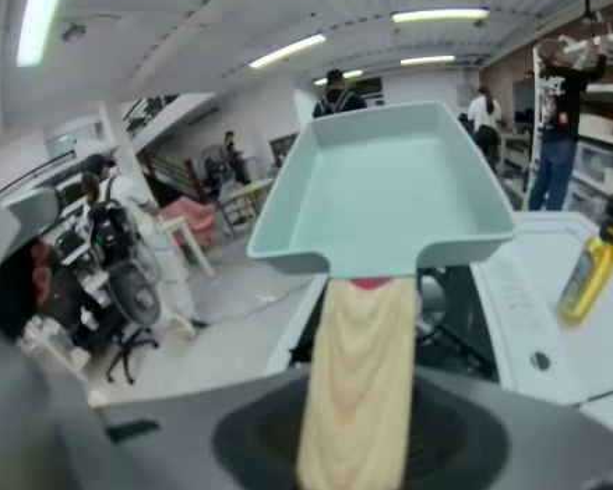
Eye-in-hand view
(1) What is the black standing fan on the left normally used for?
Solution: Blowing air to cool people
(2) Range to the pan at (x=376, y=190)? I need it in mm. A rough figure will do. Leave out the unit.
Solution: 151
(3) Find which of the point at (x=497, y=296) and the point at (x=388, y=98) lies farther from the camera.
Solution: point at (x=388, y=98)
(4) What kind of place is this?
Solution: A busy indoor workshop or workspace
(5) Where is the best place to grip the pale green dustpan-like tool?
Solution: By its wooden handle
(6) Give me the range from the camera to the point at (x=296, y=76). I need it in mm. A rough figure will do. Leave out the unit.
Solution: 4871
